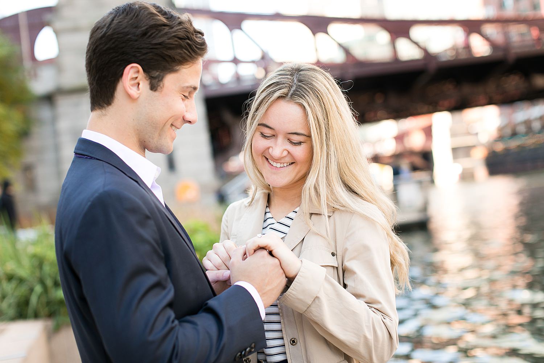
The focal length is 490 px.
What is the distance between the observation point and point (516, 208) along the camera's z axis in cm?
1574

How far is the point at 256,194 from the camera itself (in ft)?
8.39

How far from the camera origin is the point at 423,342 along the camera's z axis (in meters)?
5.25

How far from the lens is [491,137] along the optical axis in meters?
69.4

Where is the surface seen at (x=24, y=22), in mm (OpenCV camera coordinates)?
(-18880, -12148, 37750)

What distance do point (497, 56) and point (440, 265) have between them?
20.6 meters

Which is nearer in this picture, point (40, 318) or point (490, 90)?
point (40, 318)

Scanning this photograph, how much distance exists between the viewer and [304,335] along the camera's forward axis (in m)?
1.99

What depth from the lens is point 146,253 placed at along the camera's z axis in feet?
4.22

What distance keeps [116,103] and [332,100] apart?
3.22 feet

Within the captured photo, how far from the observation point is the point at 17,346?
3420mm

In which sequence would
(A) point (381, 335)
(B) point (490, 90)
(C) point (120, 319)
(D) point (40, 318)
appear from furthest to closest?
(B) point (490, 90)
(D) point (40, 318)
(A) point (381, 335)
(C) point (120, 319)

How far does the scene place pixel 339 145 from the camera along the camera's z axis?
2.16 meters

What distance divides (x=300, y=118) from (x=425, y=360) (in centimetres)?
356

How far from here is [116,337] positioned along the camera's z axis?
1.24m

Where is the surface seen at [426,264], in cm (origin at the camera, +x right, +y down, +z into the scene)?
(284, 153, 908)

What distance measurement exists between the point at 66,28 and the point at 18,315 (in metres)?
14.4

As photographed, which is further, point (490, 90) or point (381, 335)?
point (490, 90)

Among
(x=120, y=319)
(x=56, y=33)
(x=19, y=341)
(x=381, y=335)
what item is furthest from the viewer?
(x=56, y=33)

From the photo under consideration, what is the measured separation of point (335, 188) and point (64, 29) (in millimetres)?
16872

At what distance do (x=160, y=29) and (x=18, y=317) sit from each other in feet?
12.9

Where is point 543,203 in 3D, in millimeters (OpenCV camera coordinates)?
(8921, 720, 16219)

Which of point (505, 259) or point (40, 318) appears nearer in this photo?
point (40, 318)
